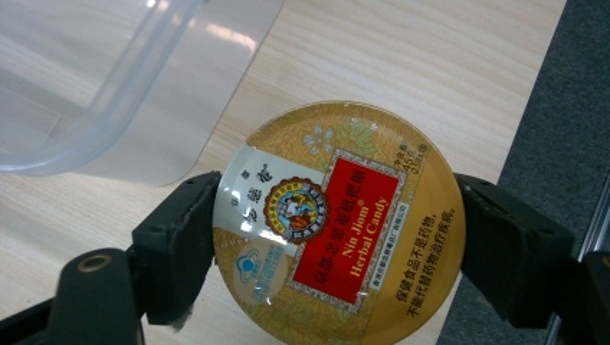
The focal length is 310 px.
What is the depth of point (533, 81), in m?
0.21
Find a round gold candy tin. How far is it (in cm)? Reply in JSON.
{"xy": [340, 224], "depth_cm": 8.2}
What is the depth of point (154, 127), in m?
0.20
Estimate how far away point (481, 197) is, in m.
0.08
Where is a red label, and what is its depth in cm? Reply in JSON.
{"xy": [361, 189], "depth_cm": 8.2}
